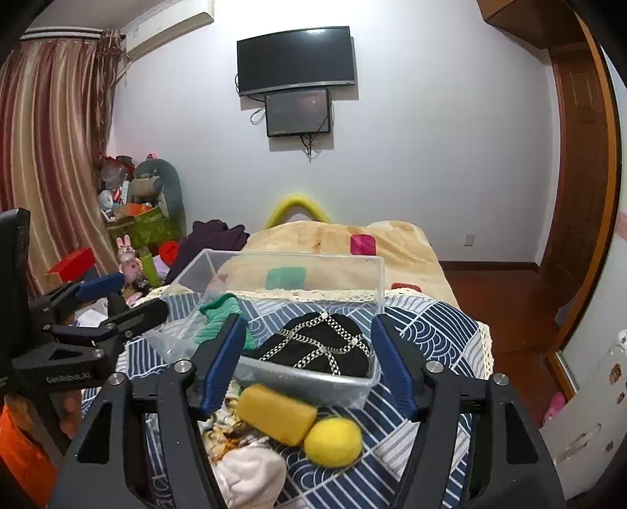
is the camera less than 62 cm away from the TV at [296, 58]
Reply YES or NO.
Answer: NO.
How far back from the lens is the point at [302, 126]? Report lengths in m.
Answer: Around 1.30 m.
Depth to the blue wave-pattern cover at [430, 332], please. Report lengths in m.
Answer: I'd estimate 0.24 m.
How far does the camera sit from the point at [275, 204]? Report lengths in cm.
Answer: It's roughly 163 cm from the lens.
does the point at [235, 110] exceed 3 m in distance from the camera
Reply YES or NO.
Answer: NO.
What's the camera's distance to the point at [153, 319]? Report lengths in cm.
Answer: That's 13 cm.
